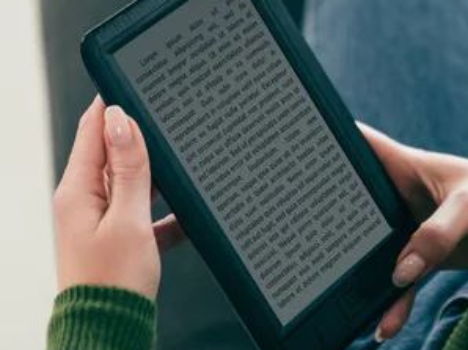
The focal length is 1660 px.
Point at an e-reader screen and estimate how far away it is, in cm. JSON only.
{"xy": [253, 145], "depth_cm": 84.0}
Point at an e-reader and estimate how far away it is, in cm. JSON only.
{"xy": [255, 157], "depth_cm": 83.8}
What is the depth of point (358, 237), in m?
0.865
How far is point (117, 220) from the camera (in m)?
0.758
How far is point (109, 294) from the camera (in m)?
0.749
